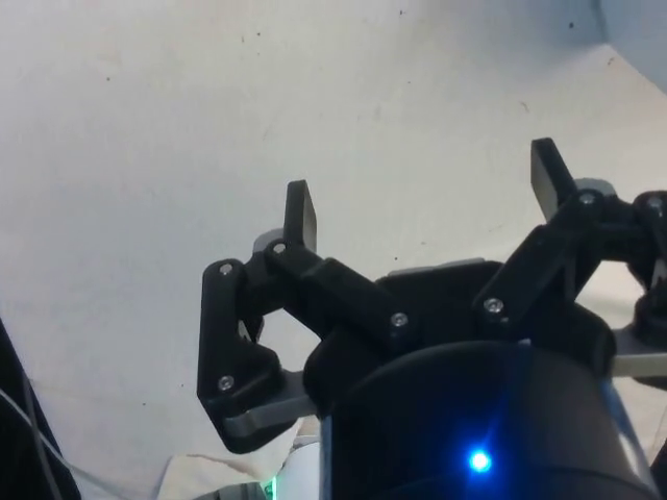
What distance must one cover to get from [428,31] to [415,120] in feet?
0.255

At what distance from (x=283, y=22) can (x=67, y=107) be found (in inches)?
7.84

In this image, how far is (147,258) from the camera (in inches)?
25.40

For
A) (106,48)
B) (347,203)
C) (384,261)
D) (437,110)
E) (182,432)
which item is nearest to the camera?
(106,48)

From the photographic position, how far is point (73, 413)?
2.580 feet

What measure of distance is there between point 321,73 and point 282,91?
36 millimetres

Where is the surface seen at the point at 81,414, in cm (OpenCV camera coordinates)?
(-31.3, 18.8, 78.7)

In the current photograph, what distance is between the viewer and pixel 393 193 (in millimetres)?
615

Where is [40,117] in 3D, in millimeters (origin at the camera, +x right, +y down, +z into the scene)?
(-253, -123, 547)

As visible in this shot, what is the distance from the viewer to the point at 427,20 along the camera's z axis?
20.32 inches

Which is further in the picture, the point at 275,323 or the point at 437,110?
the point at 275,323

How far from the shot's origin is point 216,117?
1.824 ft

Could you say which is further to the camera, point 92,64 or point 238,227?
point 238,227

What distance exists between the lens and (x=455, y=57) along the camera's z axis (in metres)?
0.537

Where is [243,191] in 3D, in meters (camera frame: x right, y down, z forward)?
(-0.088, -0.067, 0.603)

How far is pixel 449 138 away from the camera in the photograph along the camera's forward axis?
58.3cm

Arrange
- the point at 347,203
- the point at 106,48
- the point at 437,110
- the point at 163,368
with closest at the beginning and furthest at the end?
the point at 106,48, the point at 437,110, the point at 347,203, the point at 163,368

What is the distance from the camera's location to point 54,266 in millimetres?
645

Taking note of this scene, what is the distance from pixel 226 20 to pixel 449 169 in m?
0.241

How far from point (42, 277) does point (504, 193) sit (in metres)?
0.474

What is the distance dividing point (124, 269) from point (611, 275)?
0.516 metres

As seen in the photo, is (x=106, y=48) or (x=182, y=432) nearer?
(x=106, y=48)

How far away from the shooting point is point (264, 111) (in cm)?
55.6
